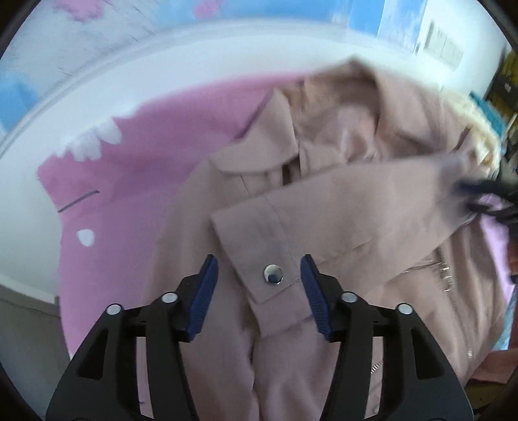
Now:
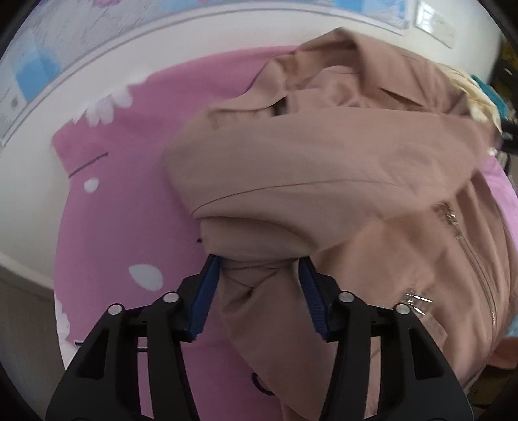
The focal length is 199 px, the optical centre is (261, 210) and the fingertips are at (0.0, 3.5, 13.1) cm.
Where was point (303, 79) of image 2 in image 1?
[312, 117]
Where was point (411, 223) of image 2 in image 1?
[408, 286]
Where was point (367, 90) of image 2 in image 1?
[382, 132]
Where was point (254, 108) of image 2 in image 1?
[262, 167]
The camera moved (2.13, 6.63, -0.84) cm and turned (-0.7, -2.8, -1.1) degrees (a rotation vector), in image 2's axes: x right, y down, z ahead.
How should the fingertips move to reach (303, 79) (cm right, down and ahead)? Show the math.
Same point in image 1: (312, 117)
Lens distortion: too large to triangulate
Depth by eye ≈ 24.3 cm
Right of the camera ≈ 6.3 cm
Down from the camera ≈ -19.3 cm
From the fingertips = (right, down, depth) − fingertips = (6.3, -19.3, 24.3) − (0.0, 3.5, 13.1) = (6.3, -22.8, 11.2) cm
Would the fingertips close on that exact spot? no
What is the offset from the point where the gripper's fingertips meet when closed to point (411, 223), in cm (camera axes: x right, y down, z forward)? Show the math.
Same point in image 1: (408, 286)
Lens distortion: too large to triangulate
Depth by eye ≈ 15.1 cm
Right of the camera ≈ 14.5 cm
Down from the camera ≈ 1.3 cm
From the fingertips = (right, down, depth) − fingertips = (14.5, 1.3, 15.1) − (0.0, 3.5, 13.1) = (14.5, -2.2, 2.0) cm
Would the fingertips close on that exact spot? no
